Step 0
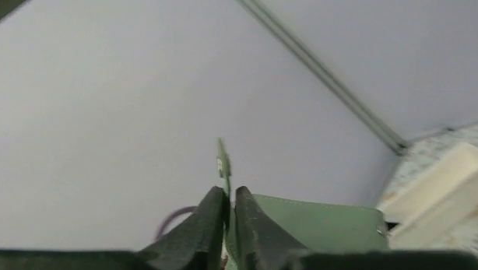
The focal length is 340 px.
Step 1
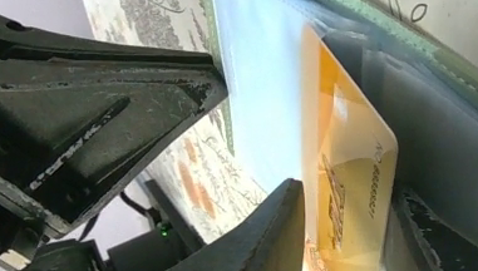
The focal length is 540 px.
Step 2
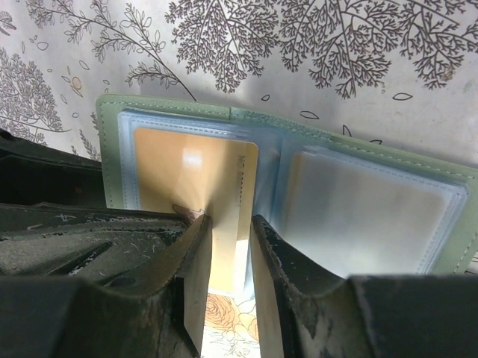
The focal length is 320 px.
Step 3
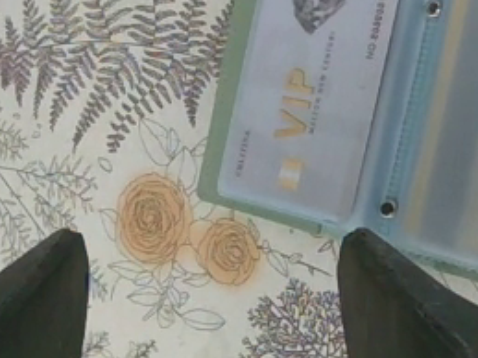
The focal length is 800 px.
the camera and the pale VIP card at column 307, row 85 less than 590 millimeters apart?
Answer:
Yes
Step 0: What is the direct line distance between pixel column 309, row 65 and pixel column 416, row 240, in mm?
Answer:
approx 533 millimeters
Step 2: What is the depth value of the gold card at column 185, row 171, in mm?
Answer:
That's 140 millimeters.
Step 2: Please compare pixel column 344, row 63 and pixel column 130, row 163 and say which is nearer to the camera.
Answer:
Pixel column 344, row 63.
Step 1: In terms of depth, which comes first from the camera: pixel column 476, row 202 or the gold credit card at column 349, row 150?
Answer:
The closer one is pixel column 476, row 202.
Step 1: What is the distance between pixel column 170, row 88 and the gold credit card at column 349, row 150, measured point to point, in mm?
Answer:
roughly 89 millimeters
